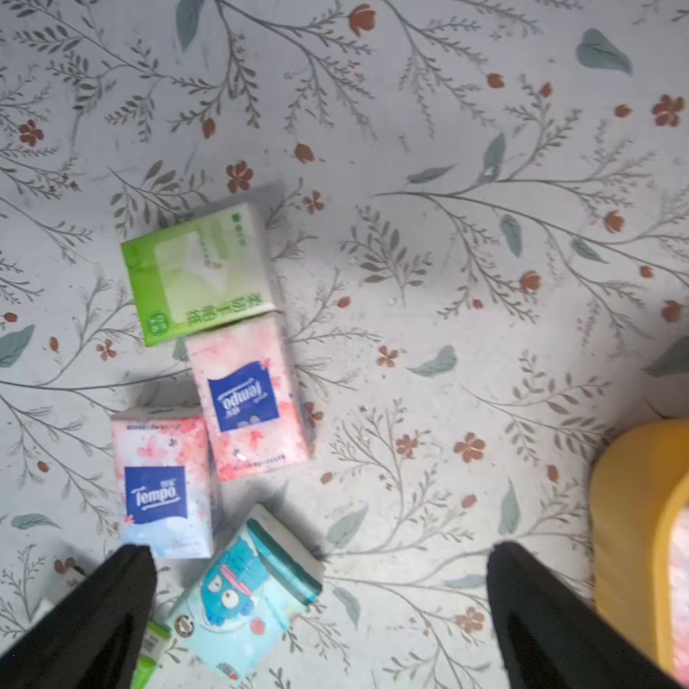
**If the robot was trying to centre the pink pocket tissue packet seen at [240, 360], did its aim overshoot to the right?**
yes

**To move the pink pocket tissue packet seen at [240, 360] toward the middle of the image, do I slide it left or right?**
right

